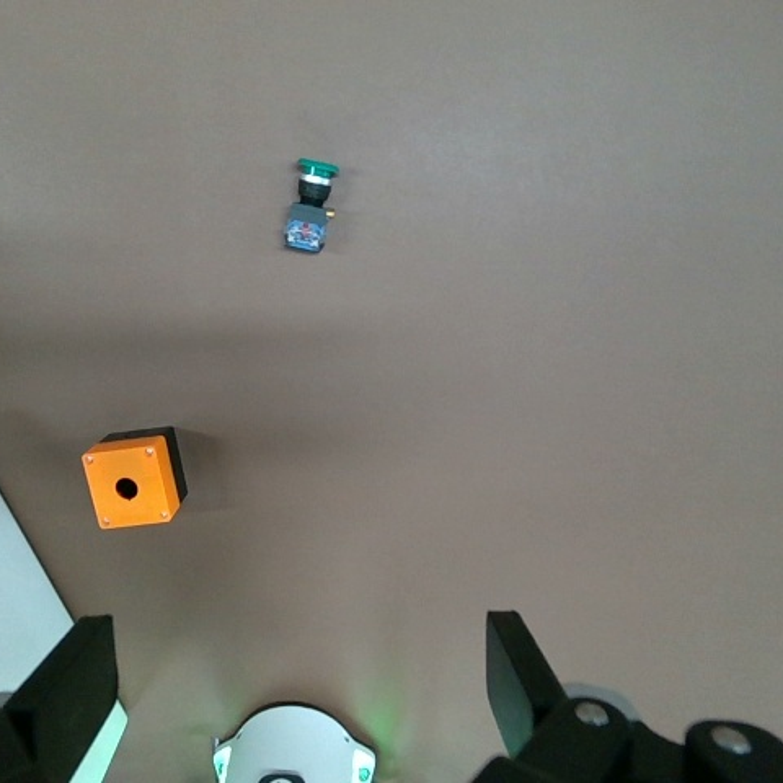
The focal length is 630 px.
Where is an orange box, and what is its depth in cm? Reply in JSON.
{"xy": [134, 468], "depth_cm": 59.3}
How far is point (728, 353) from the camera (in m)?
0.61
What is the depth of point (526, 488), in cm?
65.3
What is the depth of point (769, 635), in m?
0.69
